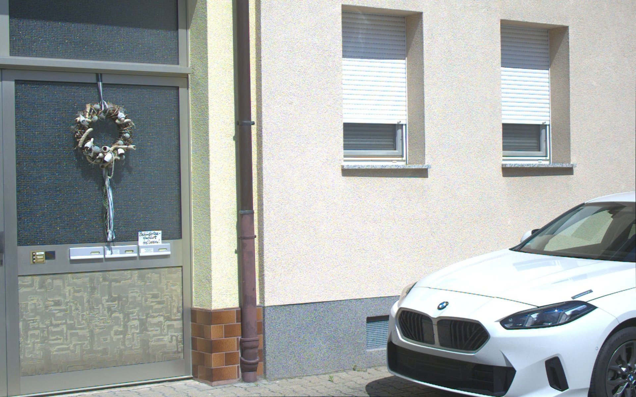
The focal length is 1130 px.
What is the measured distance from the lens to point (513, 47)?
10313 millimetres

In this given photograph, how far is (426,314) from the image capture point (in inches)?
296

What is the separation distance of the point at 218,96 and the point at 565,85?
3671 mm

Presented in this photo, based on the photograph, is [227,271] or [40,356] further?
[227,271]

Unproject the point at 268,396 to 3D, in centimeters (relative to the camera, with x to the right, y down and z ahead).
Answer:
(-34, 145, 820)

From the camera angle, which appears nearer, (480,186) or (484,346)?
(484,346)

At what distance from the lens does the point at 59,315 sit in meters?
8.01

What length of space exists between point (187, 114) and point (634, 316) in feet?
11.8

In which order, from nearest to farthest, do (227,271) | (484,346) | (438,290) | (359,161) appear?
(484,346)
(438,290)
(227,271)
(359,161)

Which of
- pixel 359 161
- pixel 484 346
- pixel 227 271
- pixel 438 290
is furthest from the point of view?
pixel 359 161

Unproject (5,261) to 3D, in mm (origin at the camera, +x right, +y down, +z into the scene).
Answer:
(-2148, 462, 7842)

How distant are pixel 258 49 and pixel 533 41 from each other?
306 cm

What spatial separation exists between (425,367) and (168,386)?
215cm

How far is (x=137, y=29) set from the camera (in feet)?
30.4

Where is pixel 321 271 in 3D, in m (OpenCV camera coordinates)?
(0.05, 0.60, 8.84)

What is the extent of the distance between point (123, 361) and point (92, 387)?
29 centimetres

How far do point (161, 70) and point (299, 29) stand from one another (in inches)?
43.8

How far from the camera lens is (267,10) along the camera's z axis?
8585mm

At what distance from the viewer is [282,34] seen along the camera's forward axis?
8645 mm

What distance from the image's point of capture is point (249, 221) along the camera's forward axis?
8.43 metres

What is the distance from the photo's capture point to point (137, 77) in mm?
8343

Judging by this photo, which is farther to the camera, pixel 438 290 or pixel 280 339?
pixel 280 339

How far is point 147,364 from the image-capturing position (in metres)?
8.42
